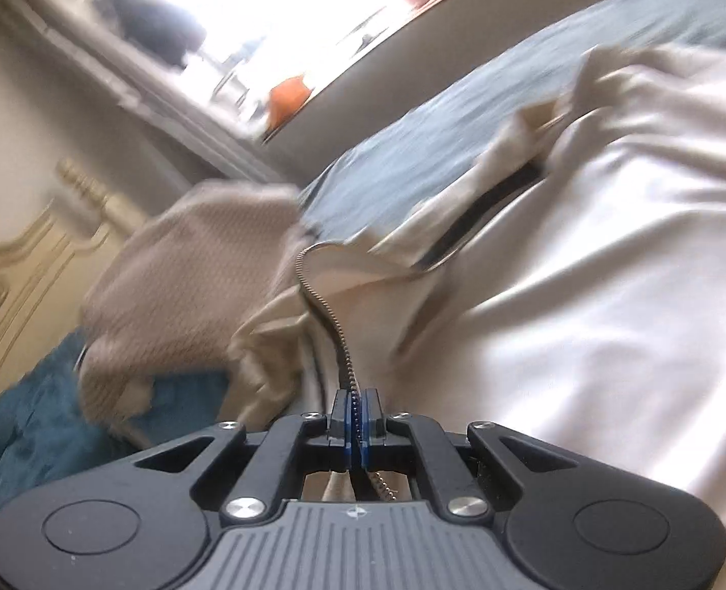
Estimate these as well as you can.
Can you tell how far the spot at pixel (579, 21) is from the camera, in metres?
0.470 metres.
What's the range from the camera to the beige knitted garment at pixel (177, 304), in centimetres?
44.7 centimetres.
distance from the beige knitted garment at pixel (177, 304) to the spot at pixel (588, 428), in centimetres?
45.9 centimetres.
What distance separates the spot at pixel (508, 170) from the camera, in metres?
0.301 metres.
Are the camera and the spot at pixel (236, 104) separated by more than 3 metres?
Nope.
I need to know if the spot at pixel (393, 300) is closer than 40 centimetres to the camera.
Yep.
